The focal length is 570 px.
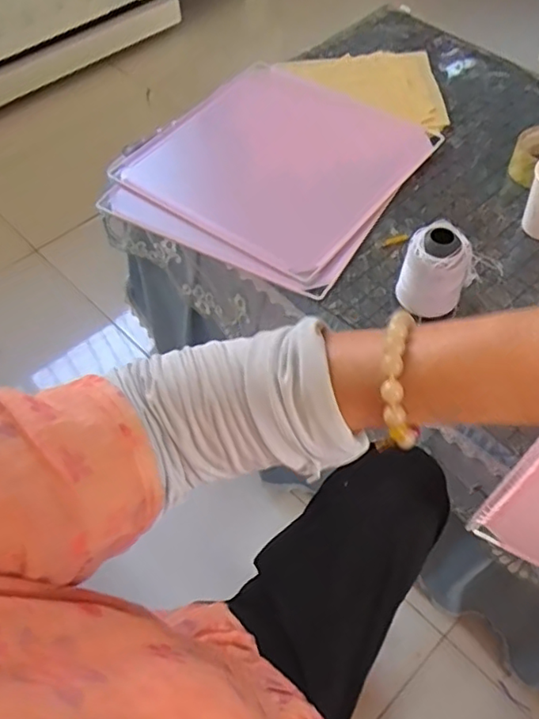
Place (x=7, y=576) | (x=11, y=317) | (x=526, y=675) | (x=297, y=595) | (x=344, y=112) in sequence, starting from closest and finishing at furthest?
(x=7, y=576), (x=297, y=595), (x=526, y=675), (x=344, y=112), (x=11, y=317)

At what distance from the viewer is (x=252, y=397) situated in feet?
0.960

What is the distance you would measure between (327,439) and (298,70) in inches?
32.69

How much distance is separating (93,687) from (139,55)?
2.102m

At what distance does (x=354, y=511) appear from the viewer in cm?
54.4

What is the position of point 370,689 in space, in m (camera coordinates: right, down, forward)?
(0.151, 0.496, 0.832)

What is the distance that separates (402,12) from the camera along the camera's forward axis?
110.6cm

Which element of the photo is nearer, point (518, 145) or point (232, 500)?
point (518, 145)

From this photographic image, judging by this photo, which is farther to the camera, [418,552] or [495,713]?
[495,713]

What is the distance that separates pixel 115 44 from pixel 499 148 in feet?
4.877

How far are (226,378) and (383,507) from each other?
0.303 metres

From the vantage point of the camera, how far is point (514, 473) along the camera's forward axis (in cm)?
39.4

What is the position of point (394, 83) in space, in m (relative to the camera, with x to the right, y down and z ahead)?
(0.201, -0.441, 0.937)

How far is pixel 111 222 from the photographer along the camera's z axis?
3.021 ft

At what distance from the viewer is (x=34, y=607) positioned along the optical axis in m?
0.226

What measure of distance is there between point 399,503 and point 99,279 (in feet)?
4.182

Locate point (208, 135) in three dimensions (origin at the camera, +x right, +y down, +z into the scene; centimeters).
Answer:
(-9.0, -33.3, 88.1)

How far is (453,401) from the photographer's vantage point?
0.830ft

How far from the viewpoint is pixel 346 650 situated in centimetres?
51.6

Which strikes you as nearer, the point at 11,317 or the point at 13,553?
the point at 13,553

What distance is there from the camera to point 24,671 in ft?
0.683

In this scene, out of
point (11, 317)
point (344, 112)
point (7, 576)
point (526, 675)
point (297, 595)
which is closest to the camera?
point (7, 576)

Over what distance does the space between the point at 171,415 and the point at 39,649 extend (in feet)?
0.401
